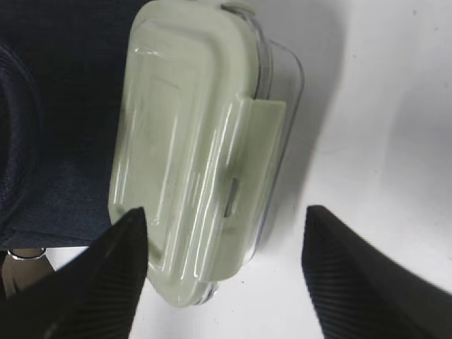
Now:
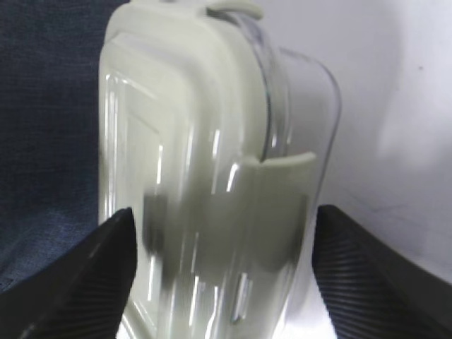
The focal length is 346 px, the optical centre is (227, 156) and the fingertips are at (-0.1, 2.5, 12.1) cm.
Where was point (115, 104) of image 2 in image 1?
[140, 72]
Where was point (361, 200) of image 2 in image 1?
[315, 146]
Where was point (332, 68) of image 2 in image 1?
[298, 56]
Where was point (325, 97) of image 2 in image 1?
[293, 75]
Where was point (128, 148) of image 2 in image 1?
[149, 104]
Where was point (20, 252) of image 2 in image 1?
[29, 203]
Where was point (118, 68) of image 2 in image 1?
[145, 44]
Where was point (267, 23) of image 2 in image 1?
[256, 19]
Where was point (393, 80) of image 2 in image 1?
[338, 65]
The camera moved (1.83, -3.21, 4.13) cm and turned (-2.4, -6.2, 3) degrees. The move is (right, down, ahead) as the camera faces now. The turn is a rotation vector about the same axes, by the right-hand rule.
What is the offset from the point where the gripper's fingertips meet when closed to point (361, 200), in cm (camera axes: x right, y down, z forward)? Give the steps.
Same point in image 1: (315, 146)
Lens distortion: small
Corrected for the turn = (315, 146) rotated by (2.4, 6.2, -3) degrees = (355, 125)
Parallax in y = 125 - 200 = -75 px
Pixels from centre = 125 - 156 = -31 px
Depth = (focal length * move down - pixels from centre * move ahead) / parallax = (346 * (-3.21) - (-31) * 4.13) / (-75) = (-1110.66 - (-128.03)) / (-75) = -982.63 / (-75) = 13.1 cm
Right of the camera = (x - centre x) * depth / focal length = (361 - 227) * 13.1 / 346 = 5.1 cm
Down from the camera = (y - centre y) * depth / focal length = (200 - 156) * 13.1 / 346 = 1.7 cm
Offset = (right, down, depth) - fingertips = (5.1, 1.7, 13.1) - (-0.1, 2.5, 12.1) = (5.2, -0.8, 1.0) cm
If I closed now, would that point be between the fingertips? no
